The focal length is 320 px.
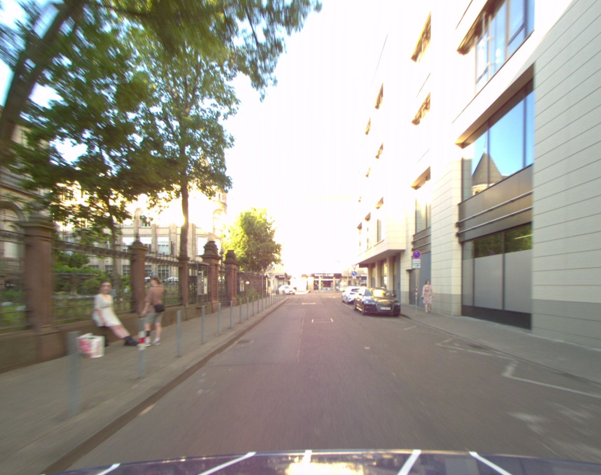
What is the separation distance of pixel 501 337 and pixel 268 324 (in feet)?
28.9

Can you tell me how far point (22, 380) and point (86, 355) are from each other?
1.06 meters

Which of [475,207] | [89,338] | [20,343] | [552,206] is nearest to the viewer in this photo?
[20,343]

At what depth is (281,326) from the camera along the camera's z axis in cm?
1267

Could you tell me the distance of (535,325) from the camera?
9.22 meters

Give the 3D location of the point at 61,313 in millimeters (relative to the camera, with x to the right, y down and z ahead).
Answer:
(-5125, 1649, 6844)

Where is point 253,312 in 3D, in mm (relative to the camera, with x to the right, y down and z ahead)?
(-2672, 4307, 18029)

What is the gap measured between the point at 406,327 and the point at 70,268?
11.0 m

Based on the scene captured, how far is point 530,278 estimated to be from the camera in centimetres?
1048

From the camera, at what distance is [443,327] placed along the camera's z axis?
1207cm

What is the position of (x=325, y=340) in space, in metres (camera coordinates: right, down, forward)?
(0.75, 3.10, 9.29)

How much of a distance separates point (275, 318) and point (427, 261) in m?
9.78

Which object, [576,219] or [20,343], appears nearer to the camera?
[20,343]

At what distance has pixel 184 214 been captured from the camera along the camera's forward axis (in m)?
16.1

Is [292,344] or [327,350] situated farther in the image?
[292,344]

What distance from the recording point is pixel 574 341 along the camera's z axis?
7744mm

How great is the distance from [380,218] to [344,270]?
90.5 feet

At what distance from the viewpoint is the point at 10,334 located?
17.6ft

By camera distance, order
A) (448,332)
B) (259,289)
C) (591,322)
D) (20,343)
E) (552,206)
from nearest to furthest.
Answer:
(20,343), (591,322), (552,206), (448,332), (259,289)

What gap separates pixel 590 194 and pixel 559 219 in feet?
3.41

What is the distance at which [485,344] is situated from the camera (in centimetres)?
890

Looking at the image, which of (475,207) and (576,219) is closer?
(576,219)

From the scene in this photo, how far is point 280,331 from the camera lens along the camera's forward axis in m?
11.4
